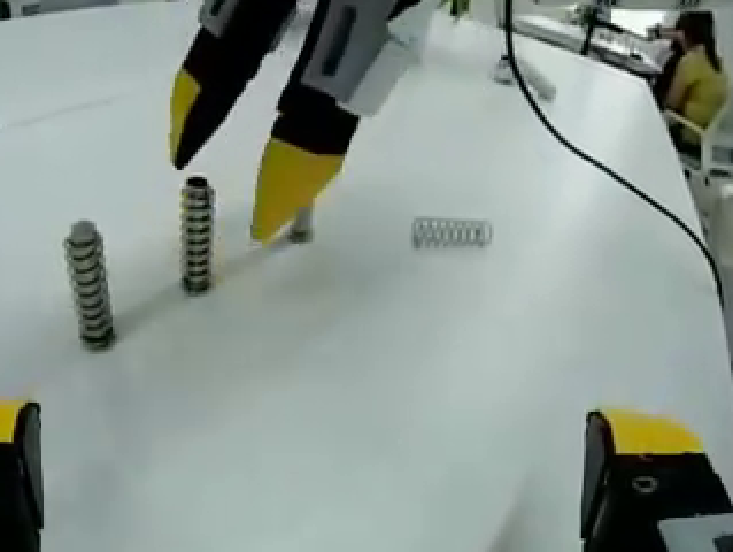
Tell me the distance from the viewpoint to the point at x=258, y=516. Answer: From where the picture was taken, the point at x=258, y=516 is about 14.8 cm away.
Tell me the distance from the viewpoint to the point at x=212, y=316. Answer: From where the picture was taken, the point at x=212, y=316 is about 21.9 cm away.
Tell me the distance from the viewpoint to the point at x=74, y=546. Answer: From where the picture was taken, the point at x=74, y=546 is about 11.8 cm away.
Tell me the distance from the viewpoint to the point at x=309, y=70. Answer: From where the picture was taken, the point at x=309, y=70 is about 16.6 cm away.
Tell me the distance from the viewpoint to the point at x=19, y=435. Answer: From where the picture was taken, the point at x=19, y=435 is about 7.7 cm away.
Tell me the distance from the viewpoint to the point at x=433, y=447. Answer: From where the picture was taken, the point at x=433, y=447 is about 18.6 cm away.
